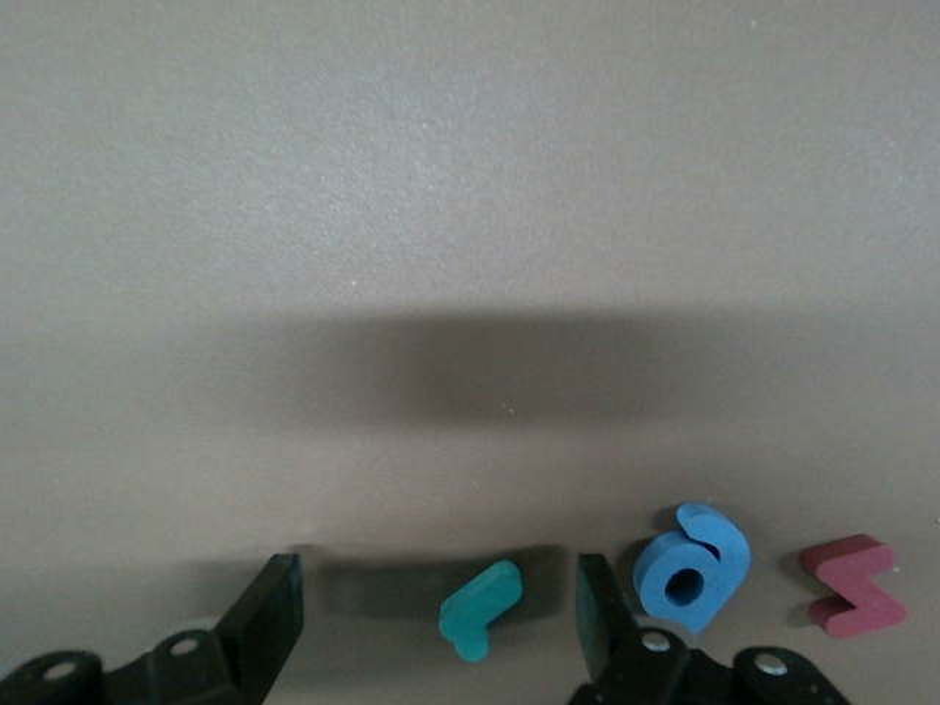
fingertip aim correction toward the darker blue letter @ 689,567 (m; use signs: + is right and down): 0.068, -0.007
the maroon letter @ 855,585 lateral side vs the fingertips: right
